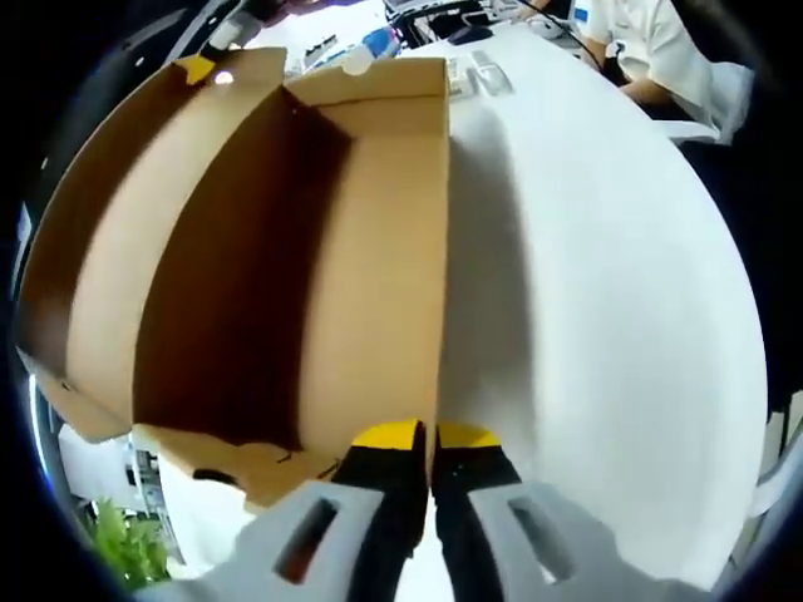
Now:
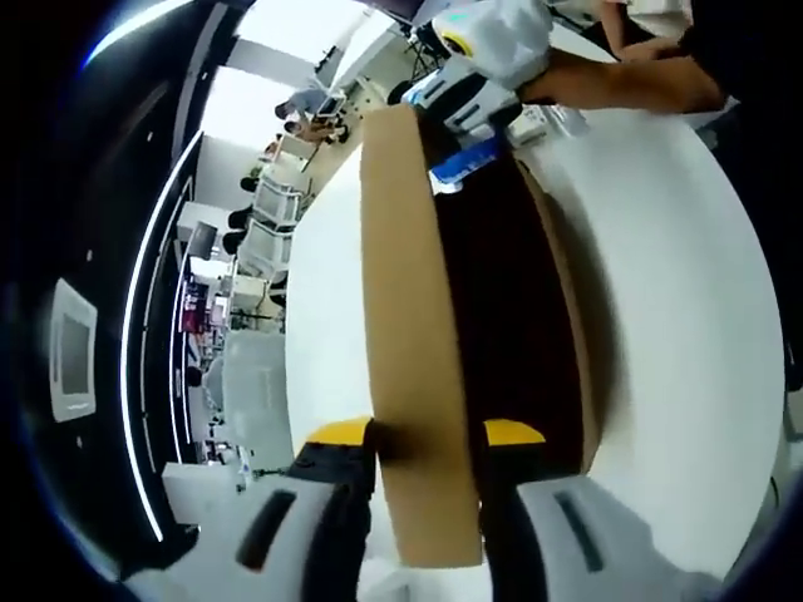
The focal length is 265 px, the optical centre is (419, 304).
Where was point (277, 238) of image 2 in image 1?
hidden
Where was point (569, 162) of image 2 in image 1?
[475, 115]
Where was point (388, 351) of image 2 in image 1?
moved
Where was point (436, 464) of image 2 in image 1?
moved
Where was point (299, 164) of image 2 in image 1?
hidden
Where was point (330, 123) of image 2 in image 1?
hidden
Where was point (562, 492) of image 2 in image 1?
on the gripper
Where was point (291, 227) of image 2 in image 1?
hidden
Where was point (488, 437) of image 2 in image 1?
on the gripper
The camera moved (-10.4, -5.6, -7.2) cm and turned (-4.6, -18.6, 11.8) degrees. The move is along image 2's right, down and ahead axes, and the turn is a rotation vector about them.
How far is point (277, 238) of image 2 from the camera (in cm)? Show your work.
In image 1: hidden, so can't triangulate
Depth ≈ 222.1 cm
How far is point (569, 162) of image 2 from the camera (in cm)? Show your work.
In image 1: (475, 115)
Lens distortion: too large to triangulate
Depth ≈ 25.5 cm
